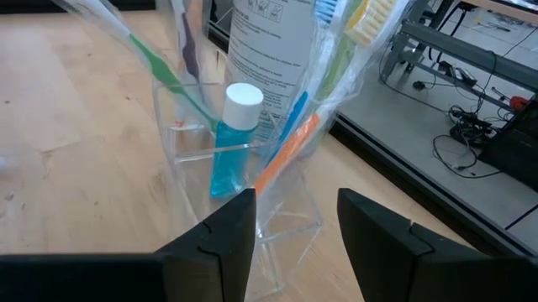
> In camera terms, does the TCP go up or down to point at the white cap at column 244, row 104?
Looks like up.
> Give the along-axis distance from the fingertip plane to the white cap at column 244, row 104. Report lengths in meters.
Estimated 0.059 metres.
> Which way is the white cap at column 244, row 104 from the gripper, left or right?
Left, as far as I can tell.
